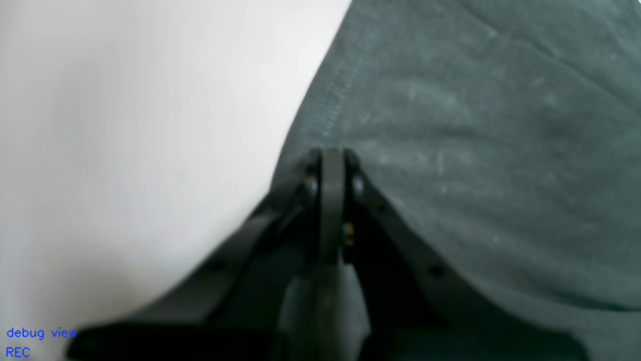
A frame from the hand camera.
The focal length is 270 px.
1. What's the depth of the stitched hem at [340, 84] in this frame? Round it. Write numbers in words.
five inches
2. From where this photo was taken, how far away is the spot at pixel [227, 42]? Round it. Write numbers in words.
five inches
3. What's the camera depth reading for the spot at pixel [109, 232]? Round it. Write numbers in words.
four inches
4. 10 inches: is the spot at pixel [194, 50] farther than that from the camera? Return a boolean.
false
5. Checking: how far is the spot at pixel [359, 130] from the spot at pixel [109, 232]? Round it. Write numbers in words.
four inches
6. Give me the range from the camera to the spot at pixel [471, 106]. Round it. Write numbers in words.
five inches
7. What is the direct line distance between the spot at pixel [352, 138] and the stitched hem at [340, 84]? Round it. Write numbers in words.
one inch
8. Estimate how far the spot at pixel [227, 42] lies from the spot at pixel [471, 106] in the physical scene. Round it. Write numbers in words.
four inches
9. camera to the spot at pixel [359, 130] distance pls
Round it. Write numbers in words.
five inches
